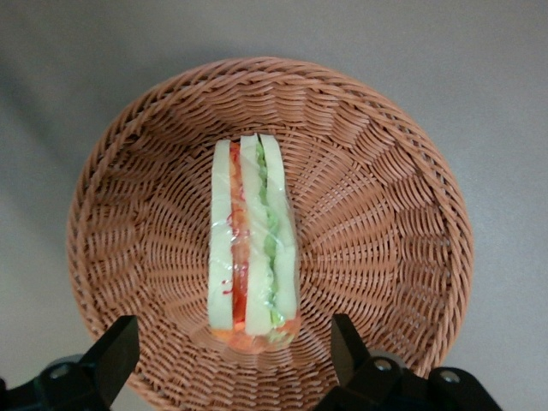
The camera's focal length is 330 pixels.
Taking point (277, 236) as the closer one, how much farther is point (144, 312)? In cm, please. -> 9.3 cm
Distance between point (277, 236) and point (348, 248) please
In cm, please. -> 9.0 cm
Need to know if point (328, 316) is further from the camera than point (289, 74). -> yes
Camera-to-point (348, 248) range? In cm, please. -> 26.5 cm
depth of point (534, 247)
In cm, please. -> 26.3 cm
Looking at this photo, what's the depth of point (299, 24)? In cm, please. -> 24.8 cm
